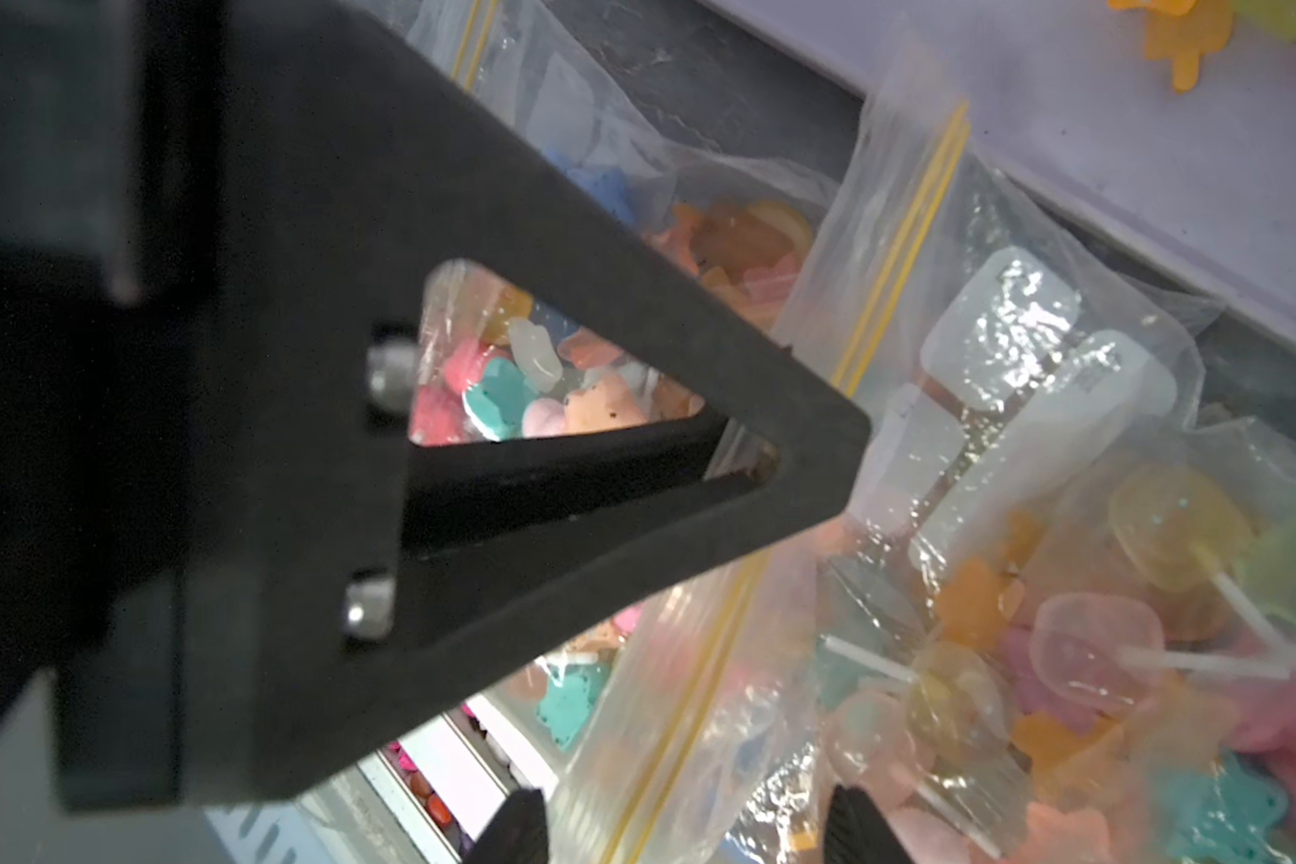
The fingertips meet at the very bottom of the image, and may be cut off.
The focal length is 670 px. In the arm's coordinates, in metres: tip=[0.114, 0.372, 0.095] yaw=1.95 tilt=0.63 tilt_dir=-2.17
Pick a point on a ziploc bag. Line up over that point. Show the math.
Ziploc bag: pixel (1004, 357)
Where the gripper would land: (778, 715)
Gap right in the image ≈ 0.046 m
Gap up in the image ≈ 0.070 m
Image right, in the arm's axes = (cos(yaw), sin(yaw)) = (cos(1.95), sin(1.95)) = (-0.370, 0.929)
Image up, in the arm's axes = (-sin(yaw), cos(yaw)) = (-0.929, -0.370)
Move = gap right × image right + gap up × image up = 0.046 × (-0.370, 0.929) + 0.070 × (-0.929, -0.370) = (-0.082, 0.017) m
Target = tip + move = (0.114, 0.372) + (-0.082, 0.017) = (0.032, 0.389) m
Length of the move = √((-0.082)² + 0.017²) = 0.084 m
Lined up before moving (within 0.02 m)? 0.084 ≥ 0.02, so no
